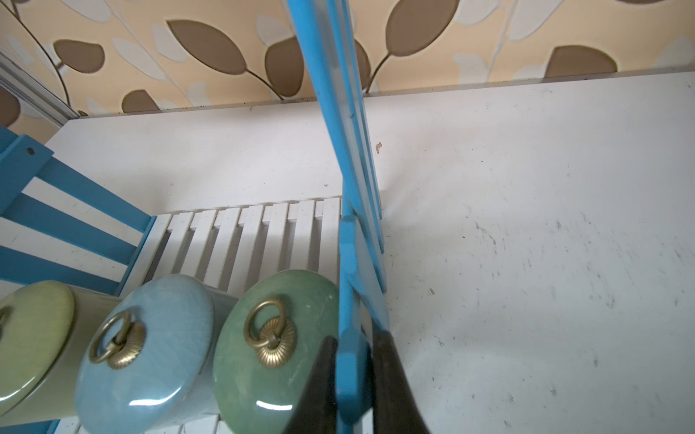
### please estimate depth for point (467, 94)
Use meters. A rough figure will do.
0.36 metres

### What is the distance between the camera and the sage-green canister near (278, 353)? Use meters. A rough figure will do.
0.13 metres

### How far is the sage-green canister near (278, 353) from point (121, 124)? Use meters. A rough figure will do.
0.60 metres

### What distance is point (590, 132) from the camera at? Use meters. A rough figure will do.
0.30 metres

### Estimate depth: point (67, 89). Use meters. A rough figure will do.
0.47 metres

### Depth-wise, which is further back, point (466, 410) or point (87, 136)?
point (87, 136)

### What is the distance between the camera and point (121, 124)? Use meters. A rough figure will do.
0.49 metres

